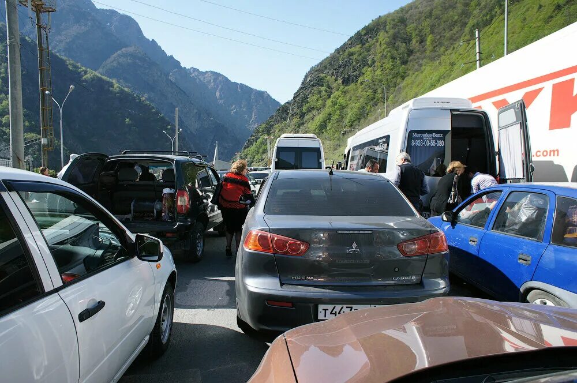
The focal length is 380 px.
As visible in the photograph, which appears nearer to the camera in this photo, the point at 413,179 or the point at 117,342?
the point at 117,342

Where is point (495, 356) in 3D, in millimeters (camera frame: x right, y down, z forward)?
(654, 521, 1198)

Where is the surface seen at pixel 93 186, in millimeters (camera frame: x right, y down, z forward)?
(-3163, -89, 6156)

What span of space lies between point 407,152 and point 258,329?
20.0ft

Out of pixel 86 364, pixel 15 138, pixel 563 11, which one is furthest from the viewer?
pixel 563 11

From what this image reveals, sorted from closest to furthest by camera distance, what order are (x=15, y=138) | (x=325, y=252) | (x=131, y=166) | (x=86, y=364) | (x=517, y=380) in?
(x=517, y=380) → (x=86, y=364) → (x=325, y=252) → (x=131, y=166) → (x=15, y=138)

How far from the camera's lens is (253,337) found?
349cm

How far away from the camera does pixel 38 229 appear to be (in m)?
1.78

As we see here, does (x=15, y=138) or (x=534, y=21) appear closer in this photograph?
(x=15, y=138)

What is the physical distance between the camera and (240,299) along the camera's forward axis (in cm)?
308

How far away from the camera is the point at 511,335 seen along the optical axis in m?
1.37

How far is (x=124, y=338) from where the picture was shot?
235 cm

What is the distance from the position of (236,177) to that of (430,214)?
4.27 meters

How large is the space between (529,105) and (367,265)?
23.7ft

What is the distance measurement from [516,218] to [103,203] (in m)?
5.99

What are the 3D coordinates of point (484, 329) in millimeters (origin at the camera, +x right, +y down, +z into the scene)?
(755, 530, 1461)

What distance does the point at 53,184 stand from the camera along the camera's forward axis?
2.11 m

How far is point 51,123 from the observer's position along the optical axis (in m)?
42.3

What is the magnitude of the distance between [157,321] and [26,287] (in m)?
1.50

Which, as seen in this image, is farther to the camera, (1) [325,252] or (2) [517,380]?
(1) [325,252]

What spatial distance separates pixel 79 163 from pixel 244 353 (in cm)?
440

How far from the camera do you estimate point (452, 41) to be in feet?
236

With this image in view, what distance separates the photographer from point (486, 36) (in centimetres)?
5409
